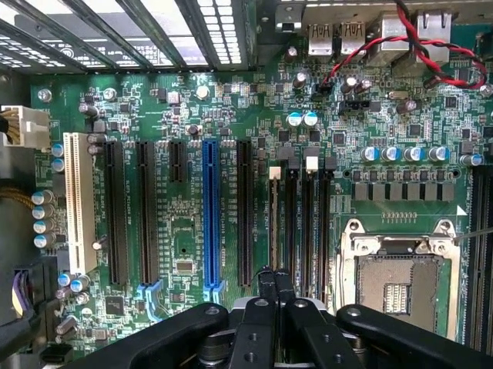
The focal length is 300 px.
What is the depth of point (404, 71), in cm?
17.1
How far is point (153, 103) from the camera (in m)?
0.187
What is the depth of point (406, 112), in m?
0.176
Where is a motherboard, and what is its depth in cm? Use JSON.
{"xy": [190, 181], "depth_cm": 19.1}
